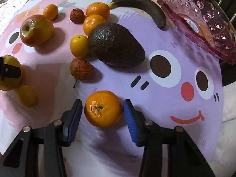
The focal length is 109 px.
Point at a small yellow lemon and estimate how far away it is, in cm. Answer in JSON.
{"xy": [28, 96], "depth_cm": 13.5}
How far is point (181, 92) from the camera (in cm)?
14.2
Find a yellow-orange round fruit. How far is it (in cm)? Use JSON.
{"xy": [79, 45], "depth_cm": 14.8}
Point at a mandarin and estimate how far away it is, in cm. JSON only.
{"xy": [103, 108], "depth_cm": 10.3}
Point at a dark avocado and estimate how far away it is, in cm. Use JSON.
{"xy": [116, 45], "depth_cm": 12.9}
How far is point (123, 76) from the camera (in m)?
0.159
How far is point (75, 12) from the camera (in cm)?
18.8
